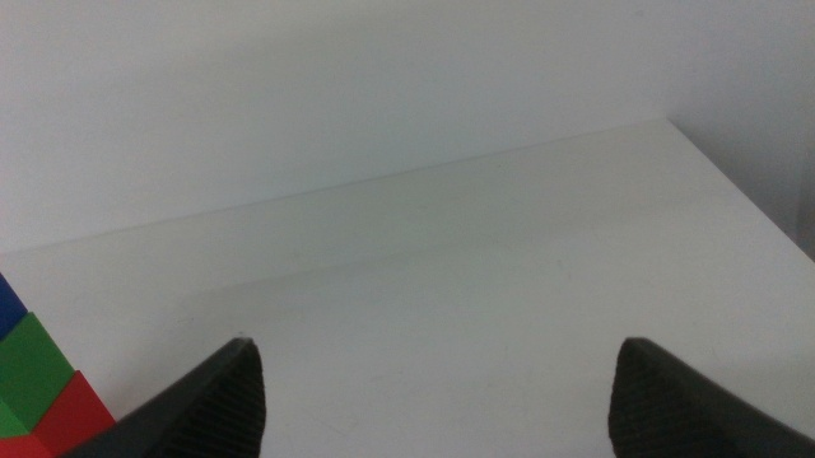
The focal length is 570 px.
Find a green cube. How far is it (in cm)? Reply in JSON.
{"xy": [35, 368], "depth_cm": 33.5}
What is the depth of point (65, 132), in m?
0.621
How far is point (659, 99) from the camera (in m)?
0.603
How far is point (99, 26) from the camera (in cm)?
56.3
